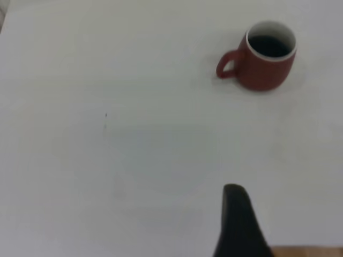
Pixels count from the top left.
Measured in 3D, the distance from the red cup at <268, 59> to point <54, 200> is 38.0 cm.
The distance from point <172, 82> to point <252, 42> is 14.9 cm.
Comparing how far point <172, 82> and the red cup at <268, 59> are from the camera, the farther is point <172, 82>.
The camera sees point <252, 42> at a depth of 53.6 cm.
